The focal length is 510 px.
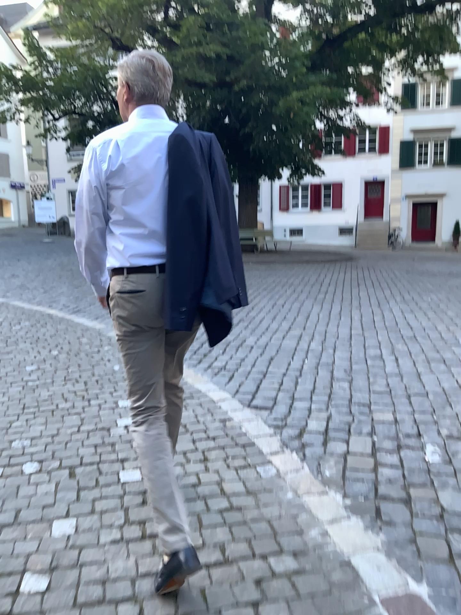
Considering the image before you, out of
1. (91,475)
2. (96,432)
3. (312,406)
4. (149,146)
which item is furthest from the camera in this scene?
(312,406)

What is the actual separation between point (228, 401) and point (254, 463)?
2.97ft

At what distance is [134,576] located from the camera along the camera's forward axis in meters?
1.80

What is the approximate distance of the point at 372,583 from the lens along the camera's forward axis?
180 cm

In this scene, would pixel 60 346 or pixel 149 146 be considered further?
pixel 60 346

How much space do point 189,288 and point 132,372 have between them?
362 mm

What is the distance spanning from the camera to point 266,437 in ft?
9.78

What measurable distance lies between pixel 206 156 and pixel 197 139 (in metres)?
0.07

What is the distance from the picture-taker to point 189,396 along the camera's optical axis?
3602 mm

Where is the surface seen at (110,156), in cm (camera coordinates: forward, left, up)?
(172, 40, 48)

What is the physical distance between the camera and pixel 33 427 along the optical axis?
10.0 feet

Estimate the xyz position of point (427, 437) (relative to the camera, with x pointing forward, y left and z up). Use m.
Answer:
(2.93, -1.13, -0.78)

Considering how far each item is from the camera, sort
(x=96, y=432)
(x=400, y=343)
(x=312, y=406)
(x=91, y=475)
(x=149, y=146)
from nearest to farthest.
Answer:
(x=149, y=146) → (x=91, y=475) → (x=96, y=432) → (x=312, y=406) → (x=400, y=343)

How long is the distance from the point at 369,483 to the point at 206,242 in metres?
1.53

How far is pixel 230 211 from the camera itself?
1843 mm

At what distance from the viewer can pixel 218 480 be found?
2.48 metres

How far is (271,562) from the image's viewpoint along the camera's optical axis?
191 cm

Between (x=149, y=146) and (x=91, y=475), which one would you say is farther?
(x=91, y=475)

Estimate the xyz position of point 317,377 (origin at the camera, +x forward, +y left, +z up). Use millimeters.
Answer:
(4004, -682, -595)

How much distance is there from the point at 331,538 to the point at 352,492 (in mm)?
393

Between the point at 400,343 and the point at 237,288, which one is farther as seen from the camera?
the point at 400,343

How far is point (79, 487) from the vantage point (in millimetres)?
2396

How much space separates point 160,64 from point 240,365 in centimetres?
295
